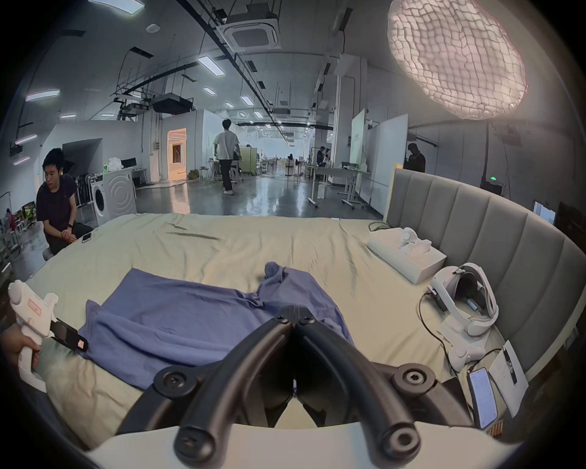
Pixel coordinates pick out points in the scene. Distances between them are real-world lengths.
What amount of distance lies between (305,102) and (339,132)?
2.676 metres

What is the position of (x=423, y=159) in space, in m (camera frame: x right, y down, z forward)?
(2.630, -1.511, 2.654)

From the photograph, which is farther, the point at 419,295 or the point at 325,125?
the point at 325,125

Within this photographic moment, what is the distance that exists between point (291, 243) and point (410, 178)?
0.711m

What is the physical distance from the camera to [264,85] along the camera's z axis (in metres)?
5.519

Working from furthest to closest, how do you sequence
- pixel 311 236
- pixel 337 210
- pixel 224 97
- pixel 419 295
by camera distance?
pixel 224 97 > pixel 337 210 > pixel 311 236 > pixel 419 295

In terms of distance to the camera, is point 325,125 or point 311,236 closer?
point 311,236

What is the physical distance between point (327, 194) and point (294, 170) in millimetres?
2713

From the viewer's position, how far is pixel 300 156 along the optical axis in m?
6.508

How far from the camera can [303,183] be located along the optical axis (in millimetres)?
5474

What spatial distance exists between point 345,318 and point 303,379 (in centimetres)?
32.9

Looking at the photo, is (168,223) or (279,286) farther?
(168,223)

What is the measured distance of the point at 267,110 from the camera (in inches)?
242.61

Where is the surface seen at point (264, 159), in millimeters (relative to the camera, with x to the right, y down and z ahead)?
(-1106, -2918, 6331)

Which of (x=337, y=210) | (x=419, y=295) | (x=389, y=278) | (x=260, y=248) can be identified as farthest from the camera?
(x=337, y=210)

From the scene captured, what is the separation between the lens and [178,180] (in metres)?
5.969

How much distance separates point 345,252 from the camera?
2.119ft

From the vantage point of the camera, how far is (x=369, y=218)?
279.4cm

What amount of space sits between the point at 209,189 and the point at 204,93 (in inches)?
191.79

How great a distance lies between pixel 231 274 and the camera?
486 millimetres

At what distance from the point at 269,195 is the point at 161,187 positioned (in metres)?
4.295

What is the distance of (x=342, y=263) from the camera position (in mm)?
578

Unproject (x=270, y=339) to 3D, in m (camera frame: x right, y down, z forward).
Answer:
(-0.010, 0.048, 0.071)
